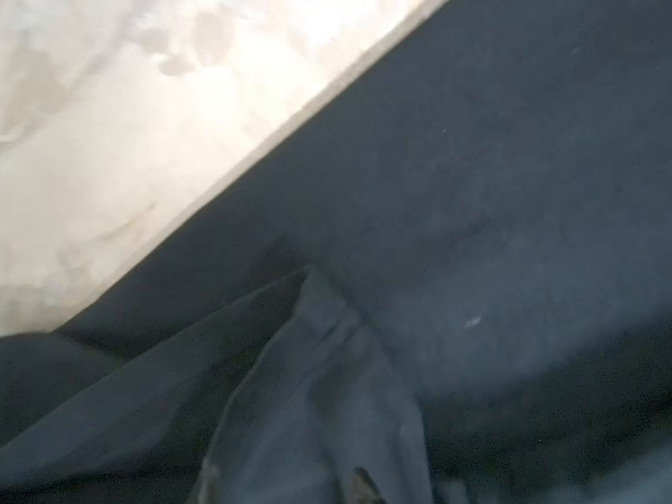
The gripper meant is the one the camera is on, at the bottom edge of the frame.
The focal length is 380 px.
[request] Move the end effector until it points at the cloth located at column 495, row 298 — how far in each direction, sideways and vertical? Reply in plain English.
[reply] Shift 0.073 m to the right and 0.020 m up.
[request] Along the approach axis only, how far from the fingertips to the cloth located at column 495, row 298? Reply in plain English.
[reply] Roughly 0.050 m.
